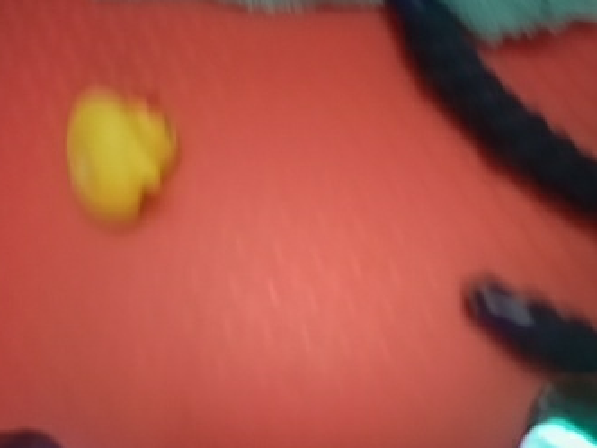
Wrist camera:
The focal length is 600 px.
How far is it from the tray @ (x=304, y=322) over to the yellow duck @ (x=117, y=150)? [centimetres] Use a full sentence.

Measured point to point, the tray @ (x=304, y=322) and the yellow duck @ (x=117, y=150) are 7.1cm apart.

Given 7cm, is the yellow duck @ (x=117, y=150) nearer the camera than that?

no

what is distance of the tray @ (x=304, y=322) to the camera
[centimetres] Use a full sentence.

In camera coordinates, the tray @ (x=304, y=322) has a depth of 17.3cm.

